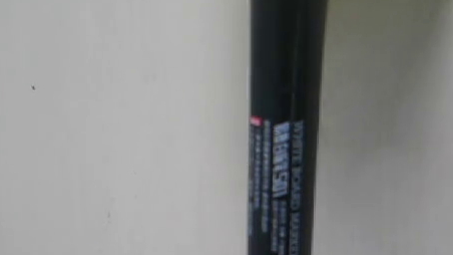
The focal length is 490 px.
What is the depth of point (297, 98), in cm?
8.9
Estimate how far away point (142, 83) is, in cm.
19.9
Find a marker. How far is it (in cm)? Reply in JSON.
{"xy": [289, 0], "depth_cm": 8.4}
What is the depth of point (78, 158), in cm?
22.7
